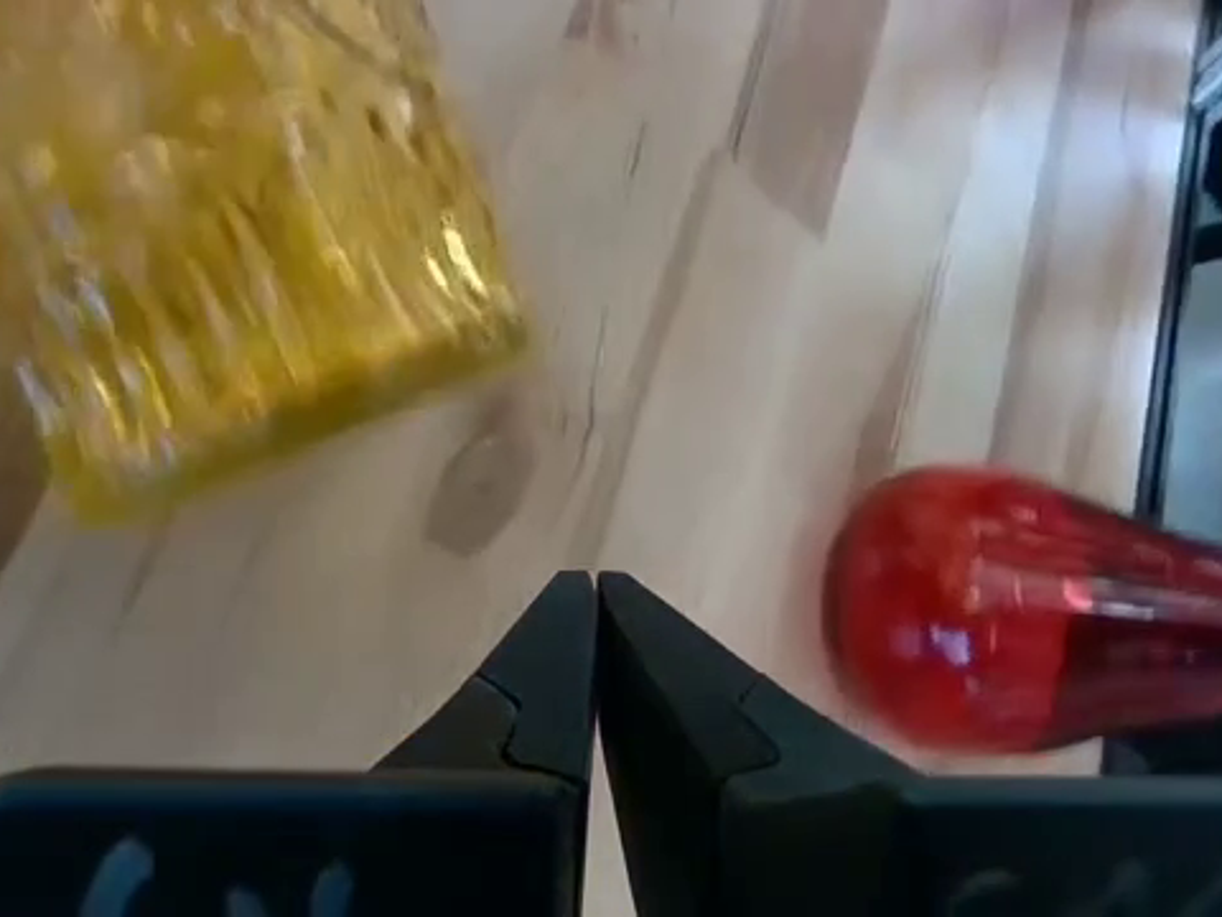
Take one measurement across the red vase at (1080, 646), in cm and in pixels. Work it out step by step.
True size ≈ 4.9 cm
Opposite edges: (1080, 500), (1080, 737)
Apparent size = 737 - 500 = 237 px
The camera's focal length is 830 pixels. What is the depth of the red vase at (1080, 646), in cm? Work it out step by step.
Depth = focal length × true size / apparent size = 830 × 4.9 / 237 = 17.2 cm
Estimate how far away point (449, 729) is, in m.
0.065
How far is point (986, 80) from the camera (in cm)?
26.7
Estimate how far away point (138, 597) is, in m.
0.124
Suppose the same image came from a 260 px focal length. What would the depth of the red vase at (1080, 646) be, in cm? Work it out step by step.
Depth = focal length × true size / apparent size = 260 × 4.9 / 237 = 5.4 cm
